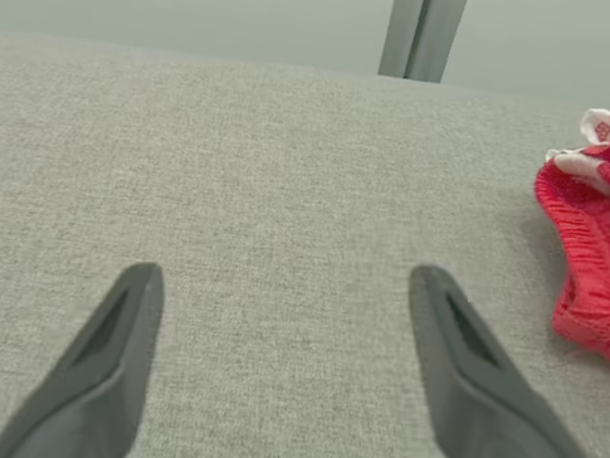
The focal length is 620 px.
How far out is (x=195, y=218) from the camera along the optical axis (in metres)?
0.253

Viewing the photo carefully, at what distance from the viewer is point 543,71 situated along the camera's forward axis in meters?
0.734

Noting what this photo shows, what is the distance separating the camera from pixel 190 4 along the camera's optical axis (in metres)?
0.667

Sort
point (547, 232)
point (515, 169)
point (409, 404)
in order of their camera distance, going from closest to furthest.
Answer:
point (409, 404), point (547, 232), point (515, 169)

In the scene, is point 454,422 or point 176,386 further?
point 176,386

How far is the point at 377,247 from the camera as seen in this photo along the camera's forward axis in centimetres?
25.6

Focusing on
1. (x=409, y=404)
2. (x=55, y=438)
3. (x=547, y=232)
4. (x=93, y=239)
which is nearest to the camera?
(x=55, y=438)

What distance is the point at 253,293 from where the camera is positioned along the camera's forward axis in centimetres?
22.5

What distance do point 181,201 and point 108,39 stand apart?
497mm

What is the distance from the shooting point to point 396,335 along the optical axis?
0.722 ft

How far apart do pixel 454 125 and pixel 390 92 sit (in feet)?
0.175

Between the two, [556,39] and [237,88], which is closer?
[237,88]

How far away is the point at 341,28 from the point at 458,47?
0.447ft

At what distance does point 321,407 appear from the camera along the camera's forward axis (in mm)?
192

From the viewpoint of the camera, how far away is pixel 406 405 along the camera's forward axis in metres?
0.198

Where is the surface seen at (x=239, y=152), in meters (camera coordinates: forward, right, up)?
(0.297, -0.032, 0.037)

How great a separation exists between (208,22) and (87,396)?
0.659 metres

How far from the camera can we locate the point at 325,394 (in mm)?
196

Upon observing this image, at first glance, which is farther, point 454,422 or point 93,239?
point 93,239

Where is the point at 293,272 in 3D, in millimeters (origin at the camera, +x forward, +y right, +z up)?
(236, -4, -17)

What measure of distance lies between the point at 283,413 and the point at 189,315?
0.050 meters

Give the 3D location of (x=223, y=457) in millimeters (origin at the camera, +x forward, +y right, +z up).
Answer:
(175, -24, -67)

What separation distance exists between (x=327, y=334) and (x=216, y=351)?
40 mm
